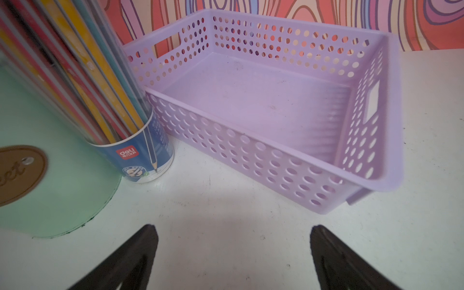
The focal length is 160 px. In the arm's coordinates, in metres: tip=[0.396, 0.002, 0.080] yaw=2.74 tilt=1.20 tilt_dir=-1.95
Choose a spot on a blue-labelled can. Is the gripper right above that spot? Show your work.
Blue-labelled can: pixel (141, 155)
Going straight down, the gripper lands at: (236, 256)
Error right in the picture ≈ -0.093 m
Error up in the picture ≈ 0.073 m
Picture right, in the arm's axes = (cos(yaw), sin(yaw)) = (cos(2.74), sin(2.74)) = (-0.920, 0.391)
Picture up, in the arm's axes = (-sin(yaw), cos(yaw)) = (-0.391, -0.920)
Move = error right · picture right + error up · picture up = -0.093 · (-0.920, 0.391) + 0.073 · (-0.391, -0.920) = (0.057, -0.104) m
Goal = tip + move = (0.396, 0.002) + (0.057, -0.104) = (0.453, -0.102) m
Distance to move = √(0.057² + (-0.104)²) = 0.119 m
Lined up (within 0.02 m)? 0.119 ≥ 0.02, so no
